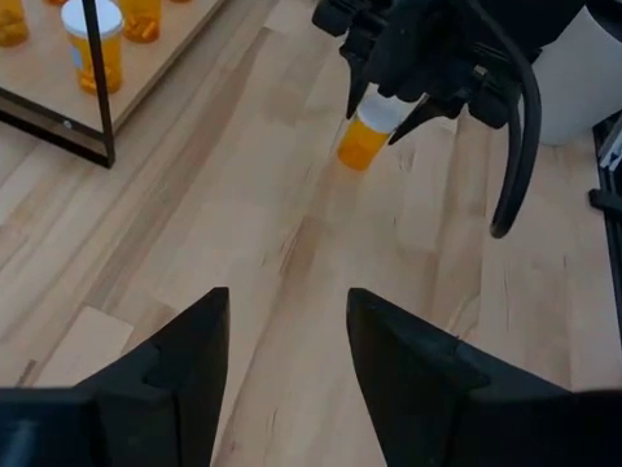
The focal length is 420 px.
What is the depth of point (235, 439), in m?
0.300
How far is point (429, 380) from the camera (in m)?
0.067
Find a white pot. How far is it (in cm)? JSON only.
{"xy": [596, 75], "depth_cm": 45.8}
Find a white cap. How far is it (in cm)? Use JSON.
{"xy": [377, 110], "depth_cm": 40.0}
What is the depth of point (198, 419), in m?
0.071
